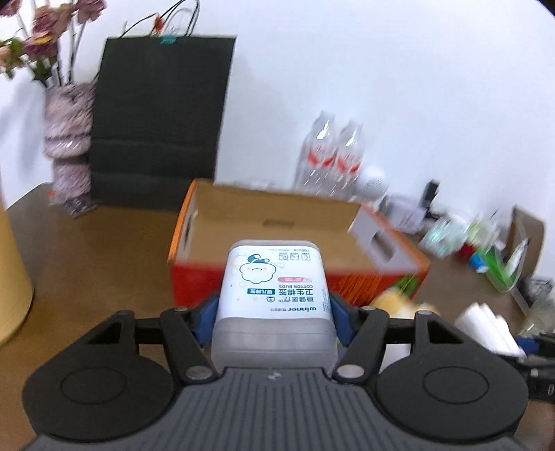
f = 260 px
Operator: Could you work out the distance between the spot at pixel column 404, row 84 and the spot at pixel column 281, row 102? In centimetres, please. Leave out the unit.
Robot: 30.6
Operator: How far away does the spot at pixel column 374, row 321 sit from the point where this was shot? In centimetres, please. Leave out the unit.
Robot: 8.8
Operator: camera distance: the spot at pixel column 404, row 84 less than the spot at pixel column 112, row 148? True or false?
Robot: false
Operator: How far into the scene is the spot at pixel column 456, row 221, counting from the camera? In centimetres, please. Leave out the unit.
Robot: 55.0
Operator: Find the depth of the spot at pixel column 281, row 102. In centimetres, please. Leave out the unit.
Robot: 49.0
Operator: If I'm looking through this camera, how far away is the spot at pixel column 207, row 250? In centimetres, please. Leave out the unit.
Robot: 36.0
